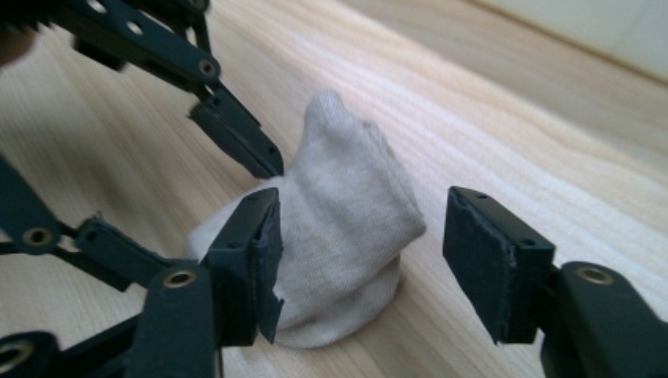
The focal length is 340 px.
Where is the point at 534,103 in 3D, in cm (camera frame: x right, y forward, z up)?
(9.2, 15.5, 3.9)

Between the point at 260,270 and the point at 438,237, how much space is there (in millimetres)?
87

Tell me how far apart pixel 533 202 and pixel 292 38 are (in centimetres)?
15.3

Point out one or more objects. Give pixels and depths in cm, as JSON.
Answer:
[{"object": "sock", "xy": [347, 229], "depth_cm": 9.5}]

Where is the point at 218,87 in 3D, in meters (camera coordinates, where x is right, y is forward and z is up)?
(-0.042, 0.126, 0.037)

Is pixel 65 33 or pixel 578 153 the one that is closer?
pixel 578 153

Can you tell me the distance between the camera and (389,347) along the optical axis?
0.12 m

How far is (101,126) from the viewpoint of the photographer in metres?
0.19

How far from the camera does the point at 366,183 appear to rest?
3.70 inches

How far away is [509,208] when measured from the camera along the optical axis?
0.14m

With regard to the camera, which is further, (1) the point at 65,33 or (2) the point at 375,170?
(1) the point at 65,33

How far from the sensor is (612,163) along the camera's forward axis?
0.14 m

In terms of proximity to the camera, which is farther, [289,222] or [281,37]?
[281,37]

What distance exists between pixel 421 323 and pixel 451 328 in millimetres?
10

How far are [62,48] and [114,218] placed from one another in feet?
0.50

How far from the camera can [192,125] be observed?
0.18 m

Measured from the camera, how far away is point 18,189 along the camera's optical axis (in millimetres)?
88

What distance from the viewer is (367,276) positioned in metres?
0.10
